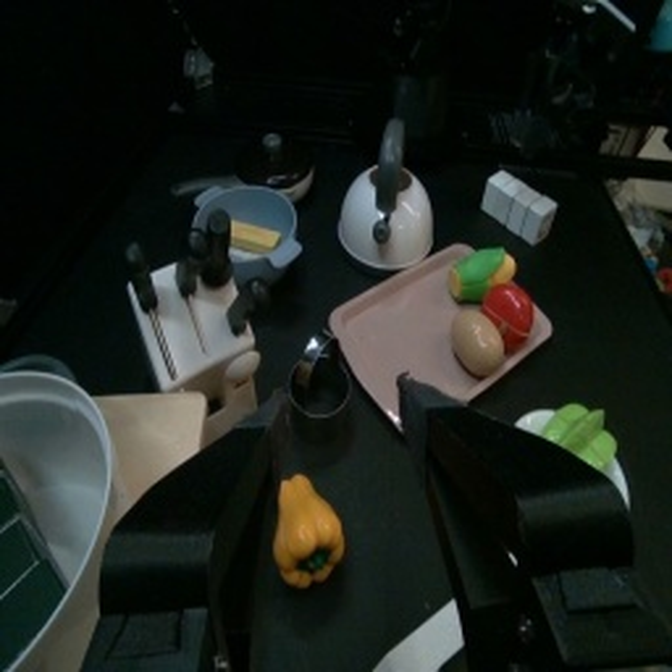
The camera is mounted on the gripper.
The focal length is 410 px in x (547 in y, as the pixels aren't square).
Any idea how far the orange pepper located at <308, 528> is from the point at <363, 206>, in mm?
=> 348
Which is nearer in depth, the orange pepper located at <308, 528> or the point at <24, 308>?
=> orange pepper located at <308, 528>
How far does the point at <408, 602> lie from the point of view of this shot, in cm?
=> 34.1
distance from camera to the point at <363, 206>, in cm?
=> 55.8
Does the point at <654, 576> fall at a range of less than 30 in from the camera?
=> yes
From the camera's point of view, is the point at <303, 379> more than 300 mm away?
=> yes
